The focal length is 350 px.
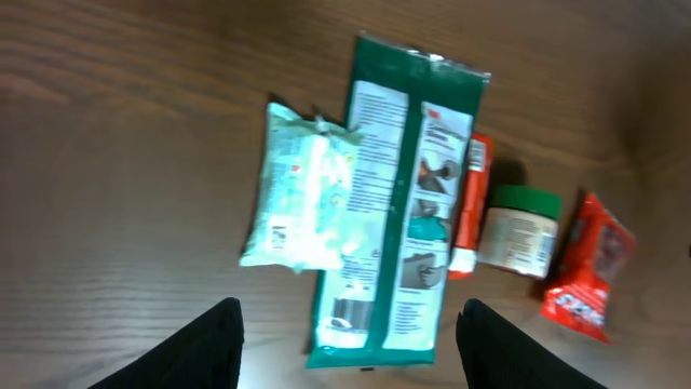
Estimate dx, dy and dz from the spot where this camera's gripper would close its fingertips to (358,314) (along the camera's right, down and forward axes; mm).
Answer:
(10, 75, 222)

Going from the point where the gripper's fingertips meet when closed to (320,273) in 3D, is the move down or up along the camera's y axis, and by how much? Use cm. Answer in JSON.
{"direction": "down", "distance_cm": 3.6}

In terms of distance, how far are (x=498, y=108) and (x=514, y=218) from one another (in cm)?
13.0

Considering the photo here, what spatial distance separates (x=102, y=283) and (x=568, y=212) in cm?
49.7

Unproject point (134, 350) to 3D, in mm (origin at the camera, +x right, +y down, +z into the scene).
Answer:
(-163, 118, 264)

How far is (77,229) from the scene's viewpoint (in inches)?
9.73

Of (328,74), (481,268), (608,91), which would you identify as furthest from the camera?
(608,91)

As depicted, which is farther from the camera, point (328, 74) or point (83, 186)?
point (328, 74)

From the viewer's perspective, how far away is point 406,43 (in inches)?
13.44

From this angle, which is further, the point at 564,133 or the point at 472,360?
the point at 564,133

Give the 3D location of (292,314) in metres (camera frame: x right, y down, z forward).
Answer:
(-0.050, 0.106, 0.310)

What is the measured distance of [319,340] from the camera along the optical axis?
30.7 cm

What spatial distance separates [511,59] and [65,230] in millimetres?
448

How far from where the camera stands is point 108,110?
0.25 m

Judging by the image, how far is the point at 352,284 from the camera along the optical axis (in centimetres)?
31.5

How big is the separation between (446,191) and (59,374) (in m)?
0.34

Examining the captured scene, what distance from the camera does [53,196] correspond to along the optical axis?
0.791 ft

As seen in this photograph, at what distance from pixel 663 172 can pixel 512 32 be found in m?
0.34

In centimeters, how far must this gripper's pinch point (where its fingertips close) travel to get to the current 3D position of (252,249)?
19.9

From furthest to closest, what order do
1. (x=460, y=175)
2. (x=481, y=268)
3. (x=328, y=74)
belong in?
(x=481, y=268)
(x=460, y=175)
(x=328, y=74)

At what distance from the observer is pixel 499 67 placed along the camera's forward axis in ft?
1.27

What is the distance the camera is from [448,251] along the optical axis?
1.164ft

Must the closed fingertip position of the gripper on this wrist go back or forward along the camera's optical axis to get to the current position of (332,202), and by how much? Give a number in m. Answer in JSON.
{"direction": "forward", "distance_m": 0.197}

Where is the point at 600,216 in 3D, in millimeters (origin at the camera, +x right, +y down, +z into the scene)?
(318, 27, 439)

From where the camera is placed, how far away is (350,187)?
0.981 feet

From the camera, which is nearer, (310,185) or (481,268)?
(310,185)
